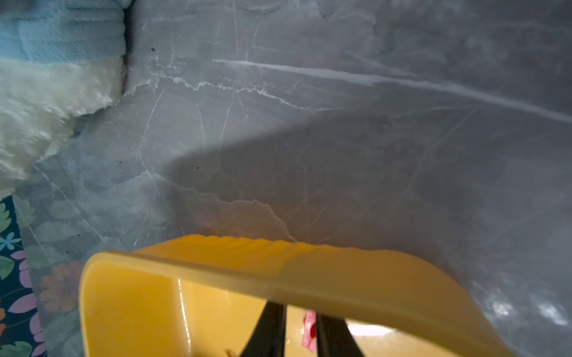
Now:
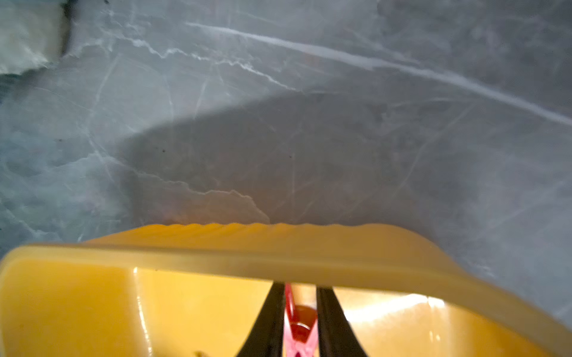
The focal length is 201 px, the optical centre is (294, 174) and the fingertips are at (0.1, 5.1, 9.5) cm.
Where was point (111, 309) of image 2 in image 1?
[159, 303]
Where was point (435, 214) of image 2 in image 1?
[440, 219]
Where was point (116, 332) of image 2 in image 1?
[163, 324]
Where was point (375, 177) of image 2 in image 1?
[380, 185]
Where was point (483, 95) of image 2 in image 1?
[482, 100]
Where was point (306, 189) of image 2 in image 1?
[318, 197]
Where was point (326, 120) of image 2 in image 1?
[333, 134]
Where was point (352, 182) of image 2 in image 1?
[359, 190]
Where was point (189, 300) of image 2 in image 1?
[222, 303]
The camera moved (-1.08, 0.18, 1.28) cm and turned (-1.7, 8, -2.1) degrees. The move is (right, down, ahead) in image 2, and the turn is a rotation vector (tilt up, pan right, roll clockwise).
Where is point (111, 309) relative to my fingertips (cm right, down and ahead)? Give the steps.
Same point in image 1: (159, 303)
Lens distortion: small
With the camera's turn undone = (159, 303) rotated by (1.7, -8, 2.1) degrees = (112, 303)
Shift in y = 303 - 309 = -6 px, too small to triangulate
Estimated depth: about 15.3 cm
Right of the camera: about -14.0 cm
Down from the camera: about 9.7 cm
Offset = (right, down, depth) - fingertips = (-14.0, 9.7, 15.3) - (0.1, 5.1, 9.5) = (-14.1, 4.6, 5.8) cm
If I closed now, would that point be between the fingertips? no
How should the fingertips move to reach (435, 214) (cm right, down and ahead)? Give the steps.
Same point in image 1: (440, 219)
Lens distortion: small
With the camera's turn undone = (440, 219) rotated by (1.7, -8, 2.1) degrees = (399, 214)
Shift in x = 399 - 435 = -36 px
Pixels from centre = 399 - 294 = 105 px
Depth = (focal length * move right - pixels from centre * move ahead) / shift = (201 * (-1.08) - 105 * 1.28) / (-36) = (-217.08 - 134.4) / (-36) = -351.48 / (-36) = 9.8 cm
Right of the camera = (x - centre x) * depth / focal length = (435 - 294) * 9.8 / 201 = 6.9 cm
Down from the camera = (y - centre y) * depth / focal length = (214 - 174) * 9.8 / 201 = 2.0 cm
Offset = (right, down, depth) - fingertips = (6.9, 2.0, 9.8) - (0.1, 5.1, 9.5) = (6.8, -3.1, 0.3) cm
If I closed now, would that point be between the fingertips? no
